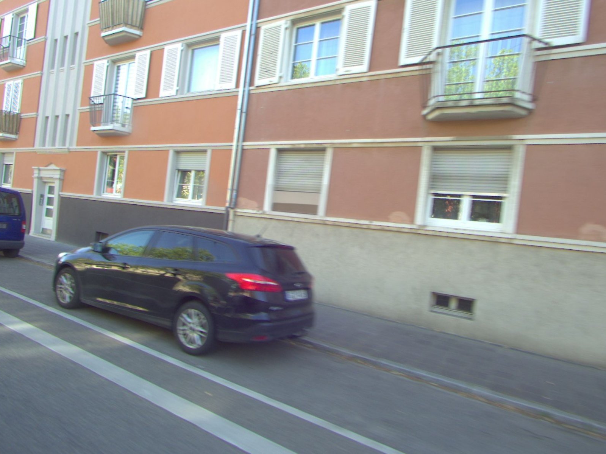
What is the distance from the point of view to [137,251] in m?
5.21

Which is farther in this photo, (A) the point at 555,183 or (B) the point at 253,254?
(A) the point at 555,183

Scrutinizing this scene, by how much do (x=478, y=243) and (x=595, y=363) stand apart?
245 centimetres

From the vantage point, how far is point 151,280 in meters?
4.71

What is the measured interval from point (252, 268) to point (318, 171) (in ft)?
16.2

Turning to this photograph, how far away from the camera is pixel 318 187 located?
8866mm

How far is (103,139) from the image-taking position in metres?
13.0

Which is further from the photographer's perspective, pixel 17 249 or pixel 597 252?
pixel 17 249

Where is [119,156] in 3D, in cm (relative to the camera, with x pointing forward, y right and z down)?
(1287, -639, -236)

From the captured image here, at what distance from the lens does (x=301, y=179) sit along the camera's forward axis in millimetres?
9104

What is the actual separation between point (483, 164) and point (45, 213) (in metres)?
16.2

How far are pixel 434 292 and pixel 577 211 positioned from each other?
8.62ft

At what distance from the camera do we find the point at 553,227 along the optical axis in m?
6.40

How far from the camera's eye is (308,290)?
5.09 m

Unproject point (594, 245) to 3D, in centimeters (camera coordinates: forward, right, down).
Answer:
(603, 461, 29)

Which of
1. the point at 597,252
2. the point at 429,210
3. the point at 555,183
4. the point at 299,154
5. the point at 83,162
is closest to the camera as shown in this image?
the point at 597,252

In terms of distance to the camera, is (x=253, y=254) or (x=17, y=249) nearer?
(x=253, y=254)

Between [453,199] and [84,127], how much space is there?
1303 centimetres

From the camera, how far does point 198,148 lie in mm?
10621

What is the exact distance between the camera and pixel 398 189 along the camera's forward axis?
775 centimetres

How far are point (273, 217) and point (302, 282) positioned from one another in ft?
14.7

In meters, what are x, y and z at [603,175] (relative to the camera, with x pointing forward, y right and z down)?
(6.13, 4.81, -0.79)

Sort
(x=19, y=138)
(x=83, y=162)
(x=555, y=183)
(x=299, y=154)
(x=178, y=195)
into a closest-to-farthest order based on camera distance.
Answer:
1. (x=555, y=183)
2. (x=299, y=154)
3. (x=178, y=195)
4. (x=83, y=162)
5. (x=19, y=138)
